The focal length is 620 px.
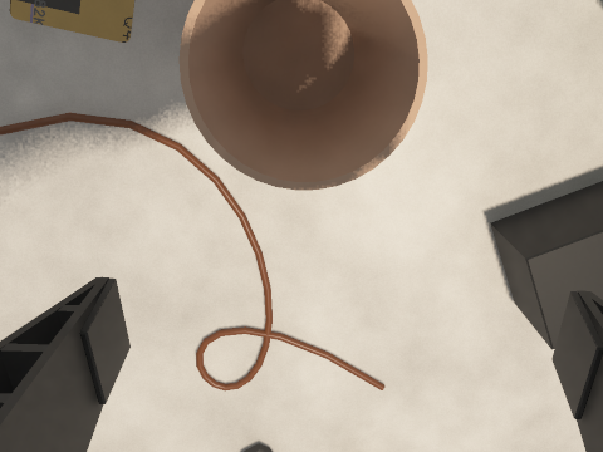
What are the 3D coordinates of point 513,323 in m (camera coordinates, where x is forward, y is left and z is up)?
(0.352, -0.121, -0.056)

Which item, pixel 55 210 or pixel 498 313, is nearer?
pixel 55 210

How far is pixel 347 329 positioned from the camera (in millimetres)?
350

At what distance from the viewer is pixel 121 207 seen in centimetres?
32.3

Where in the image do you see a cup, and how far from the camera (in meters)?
[303,84], 0.302 meters

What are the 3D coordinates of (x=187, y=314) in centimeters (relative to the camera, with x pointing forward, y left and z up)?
(34.4, 6.2, -4.8)

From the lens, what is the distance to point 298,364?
0.356 metres

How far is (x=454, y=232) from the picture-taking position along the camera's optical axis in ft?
1.092

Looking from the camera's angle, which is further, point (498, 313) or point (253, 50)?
point (498, 313)

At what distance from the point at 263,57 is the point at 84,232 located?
0.423 feet

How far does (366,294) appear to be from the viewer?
343 millimetres

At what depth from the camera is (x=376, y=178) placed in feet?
1.057

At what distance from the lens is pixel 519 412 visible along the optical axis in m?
0.371

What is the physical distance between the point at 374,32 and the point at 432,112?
0.234 feet

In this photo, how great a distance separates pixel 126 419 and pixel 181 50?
0.238m

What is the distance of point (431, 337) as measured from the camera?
35.3 centimetres

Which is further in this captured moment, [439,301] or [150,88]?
[439,301]

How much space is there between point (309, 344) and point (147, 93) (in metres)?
0.159
